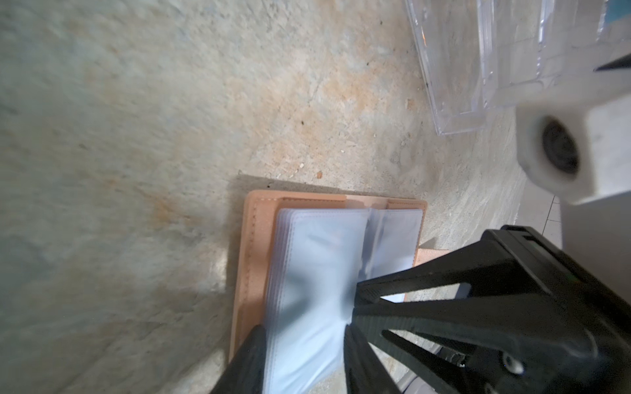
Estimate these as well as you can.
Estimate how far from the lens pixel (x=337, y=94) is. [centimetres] Pixel (x=337, y=94) sits about 10.7 centimetres away.
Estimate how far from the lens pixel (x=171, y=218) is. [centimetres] Pixel (x=171, y=218) sits about 7.5 centimetres away.
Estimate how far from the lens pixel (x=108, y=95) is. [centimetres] Pixel (x=108, y=95) sits about 5.9 centimetres away.
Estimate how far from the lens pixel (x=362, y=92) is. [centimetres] Pixel (x=362, y=92) sits about 11.8 centimetres away.
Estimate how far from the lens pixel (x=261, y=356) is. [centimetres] Pixel (x=261, y=356) sits about 8.2 centimetres away.
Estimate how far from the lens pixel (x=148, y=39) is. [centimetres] Pixel (x=148, y=39) sits about 6.2 centimetres away.
